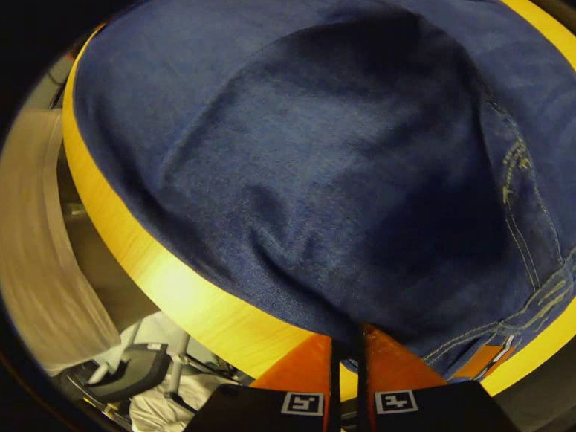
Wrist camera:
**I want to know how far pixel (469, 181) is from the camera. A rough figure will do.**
9 cm from the camera.

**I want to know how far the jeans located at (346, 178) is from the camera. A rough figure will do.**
10 cm from the camera.

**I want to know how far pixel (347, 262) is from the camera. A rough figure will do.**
11 cm from the camera.

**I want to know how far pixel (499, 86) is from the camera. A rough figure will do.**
8 cm from the camera.

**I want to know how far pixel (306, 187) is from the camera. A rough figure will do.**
11 cm from the camera.

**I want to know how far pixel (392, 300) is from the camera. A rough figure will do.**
11 cm from the camera.

